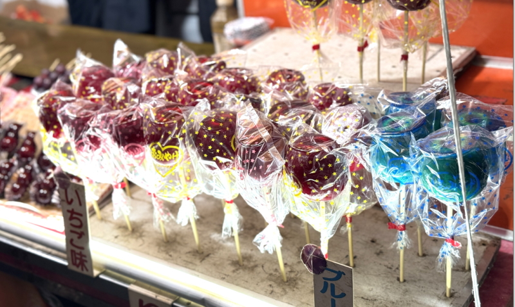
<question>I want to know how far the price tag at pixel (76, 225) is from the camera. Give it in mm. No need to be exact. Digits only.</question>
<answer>1205</answer>
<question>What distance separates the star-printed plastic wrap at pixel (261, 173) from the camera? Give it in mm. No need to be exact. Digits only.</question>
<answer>1010</answer>
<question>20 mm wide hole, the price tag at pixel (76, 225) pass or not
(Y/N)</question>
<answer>N</answer>
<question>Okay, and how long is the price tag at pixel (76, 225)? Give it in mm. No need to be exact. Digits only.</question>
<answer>152</answer>
